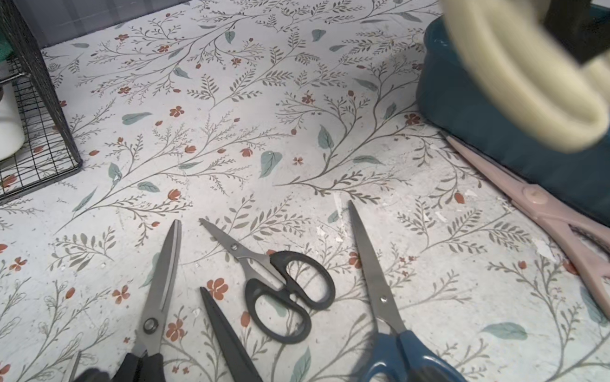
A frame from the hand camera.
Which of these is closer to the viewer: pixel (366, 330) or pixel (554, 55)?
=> pixel (554, 55)
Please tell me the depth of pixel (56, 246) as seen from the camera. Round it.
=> 22 centimetres
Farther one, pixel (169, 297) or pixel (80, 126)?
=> pixel (80, 126)
